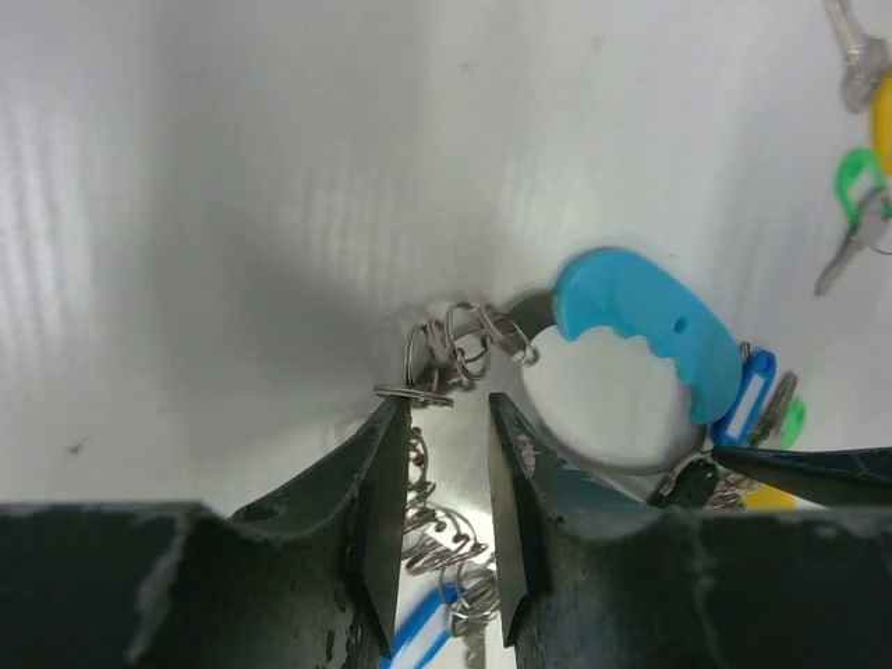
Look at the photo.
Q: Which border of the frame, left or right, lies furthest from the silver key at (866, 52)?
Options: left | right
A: left
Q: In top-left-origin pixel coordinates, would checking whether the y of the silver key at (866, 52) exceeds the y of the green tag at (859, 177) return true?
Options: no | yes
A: no
